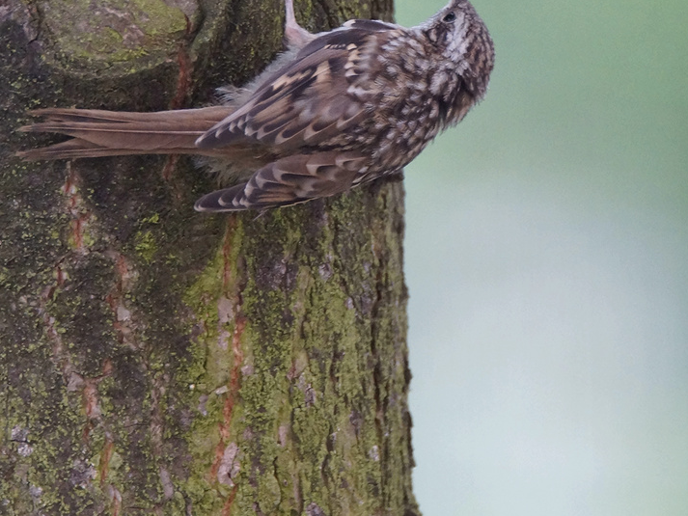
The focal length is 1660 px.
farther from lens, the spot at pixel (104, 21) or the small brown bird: small brown bird
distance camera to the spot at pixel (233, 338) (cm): 37.2
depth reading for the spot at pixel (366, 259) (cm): 40.5
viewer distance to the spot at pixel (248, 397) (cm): 37.3
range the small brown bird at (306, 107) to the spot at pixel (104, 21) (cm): 8.4
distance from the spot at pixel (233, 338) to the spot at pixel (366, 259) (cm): 4.8
